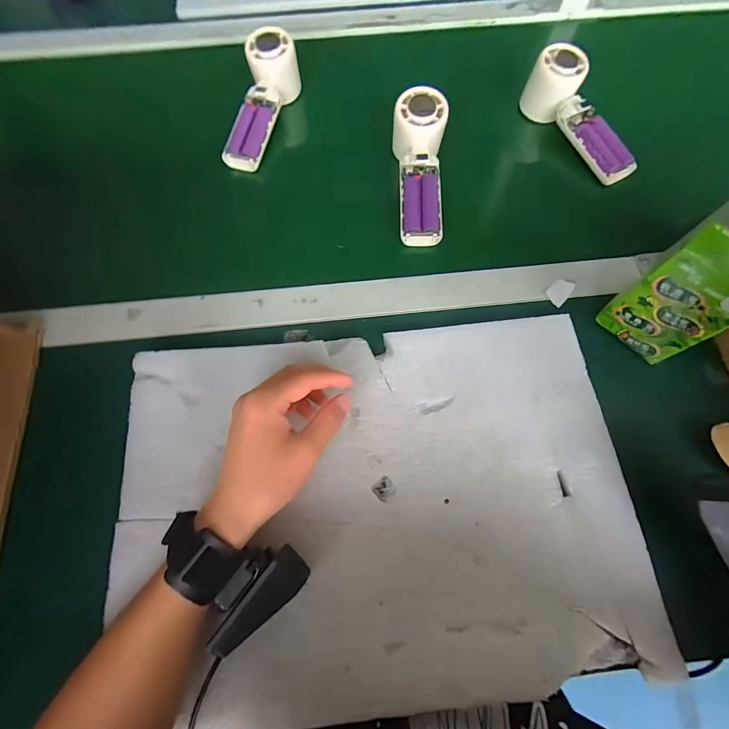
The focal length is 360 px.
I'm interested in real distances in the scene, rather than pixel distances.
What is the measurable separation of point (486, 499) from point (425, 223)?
0.890ft

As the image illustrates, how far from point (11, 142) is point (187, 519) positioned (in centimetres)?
127.6

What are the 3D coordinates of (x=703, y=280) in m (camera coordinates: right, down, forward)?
(0.241, -0.060, 0.253)

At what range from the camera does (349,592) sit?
26.5cm

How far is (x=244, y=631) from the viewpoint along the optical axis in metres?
0.235

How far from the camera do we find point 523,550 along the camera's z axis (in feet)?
0.898

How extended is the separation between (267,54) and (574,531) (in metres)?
0.576

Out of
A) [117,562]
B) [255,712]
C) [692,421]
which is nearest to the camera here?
[255,712]

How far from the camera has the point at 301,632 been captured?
0.840 ft

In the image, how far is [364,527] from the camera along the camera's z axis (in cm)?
28.0

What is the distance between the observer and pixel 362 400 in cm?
31.1

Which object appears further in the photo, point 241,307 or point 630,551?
point 241,307

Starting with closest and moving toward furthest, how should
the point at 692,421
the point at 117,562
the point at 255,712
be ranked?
the point at 255,712, the point at 117,562, the point at 692,421

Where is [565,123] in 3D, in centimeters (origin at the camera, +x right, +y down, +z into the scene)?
(23.1, -27.7, 40.9)

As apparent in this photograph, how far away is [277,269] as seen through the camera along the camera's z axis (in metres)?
0.791

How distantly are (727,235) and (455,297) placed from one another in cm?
20.0

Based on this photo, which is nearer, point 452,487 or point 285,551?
point 285,551

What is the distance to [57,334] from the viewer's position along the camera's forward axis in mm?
351

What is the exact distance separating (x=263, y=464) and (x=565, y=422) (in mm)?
249

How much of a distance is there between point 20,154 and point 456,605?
143.1 centimetres

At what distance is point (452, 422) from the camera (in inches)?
12.05

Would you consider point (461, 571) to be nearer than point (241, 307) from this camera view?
Yes

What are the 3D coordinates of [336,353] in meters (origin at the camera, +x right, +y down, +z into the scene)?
(-0.025, -0.010, 0.326)
